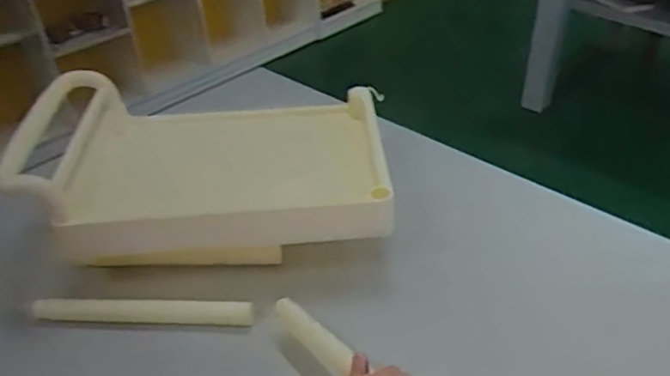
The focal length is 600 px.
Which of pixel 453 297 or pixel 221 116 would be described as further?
pixel 453 297

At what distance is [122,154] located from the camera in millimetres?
1068

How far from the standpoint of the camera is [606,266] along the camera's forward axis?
111.8 cm

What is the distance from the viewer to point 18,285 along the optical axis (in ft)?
3.199

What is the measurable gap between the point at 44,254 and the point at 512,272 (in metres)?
0.852

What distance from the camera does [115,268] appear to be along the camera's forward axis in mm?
949

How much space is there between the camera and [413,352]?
1290 mm

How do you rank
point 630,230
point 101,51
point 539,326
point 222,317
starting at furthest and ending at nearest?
point 101,51 → point 539,326 → point 630,230 → point 222,317

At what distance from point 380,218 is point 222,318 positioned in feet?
0.858

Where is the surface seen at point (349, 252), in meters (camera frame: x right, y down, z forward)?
(0.022, 0.100, 0.924)

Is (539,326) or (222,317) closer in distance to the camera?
(222,317)

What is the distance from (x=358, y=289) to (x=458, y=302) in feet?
1.278

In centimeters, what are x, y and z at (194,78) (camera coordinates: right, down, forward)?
(-65.9, -51.4, 282.2)

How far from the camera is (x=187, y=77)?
111.92 inches

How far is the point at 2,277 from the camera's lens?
0.975m

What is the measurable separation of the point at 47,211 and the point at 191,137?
0.329 meters

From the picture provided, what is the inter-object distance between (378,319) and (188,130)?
0.571 m

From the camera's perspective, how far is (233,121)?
1.084 m

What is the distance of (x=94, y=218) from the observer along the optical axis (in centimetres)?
81.7

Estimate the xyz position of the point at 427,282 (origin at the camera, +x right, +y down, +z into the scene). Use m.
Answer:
(0.193, 0.199, 1.260)

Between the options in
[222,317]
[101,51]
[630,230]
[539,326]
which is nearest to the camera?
[222,317]

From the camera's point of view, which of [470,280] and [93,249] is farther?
[470,280]

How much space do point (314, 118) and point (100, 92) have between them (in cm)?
36.9
